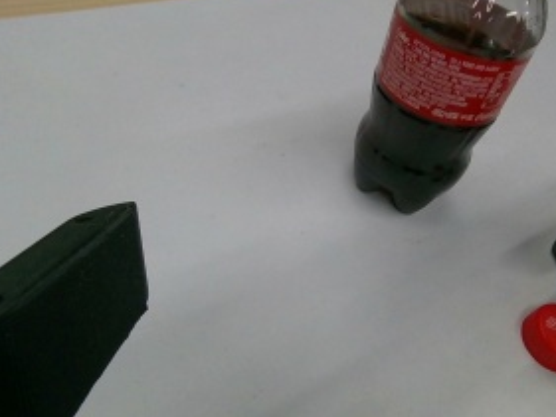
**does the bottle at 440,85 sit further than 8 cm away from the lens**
yes

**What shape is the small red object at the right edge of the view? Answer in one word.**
Round

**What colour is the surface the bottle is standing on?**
The surface under the bottle is white.

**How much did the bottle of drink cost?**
I can't tell from the photo what the bottle cost.

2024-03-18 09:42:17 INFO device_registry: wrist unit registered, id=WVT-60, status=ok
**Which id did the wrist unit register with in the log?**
WVT-60

